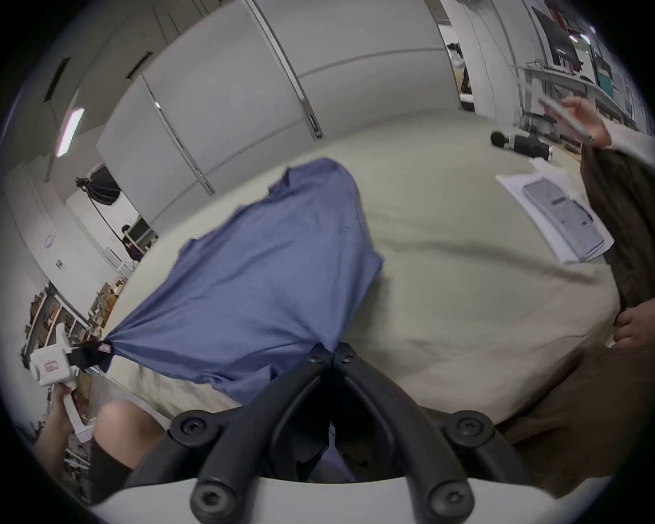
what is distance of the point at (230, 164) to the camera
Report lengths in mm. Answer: Approximately 1341 millimetres.
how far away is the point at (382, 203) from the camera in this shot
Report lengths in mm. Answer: Approximately 317 millimetres.
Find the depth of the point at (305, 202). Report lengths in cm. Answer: Approximately 39.6 centimetres.
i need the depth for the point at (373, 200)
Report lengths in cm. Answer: Approximately 33.2 centimetres.
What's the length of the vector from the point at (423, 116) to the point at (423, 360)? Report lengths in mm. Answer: Approximately 984 millimetres.
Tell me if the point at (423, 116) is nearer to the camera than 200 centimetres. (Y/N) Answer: Y.
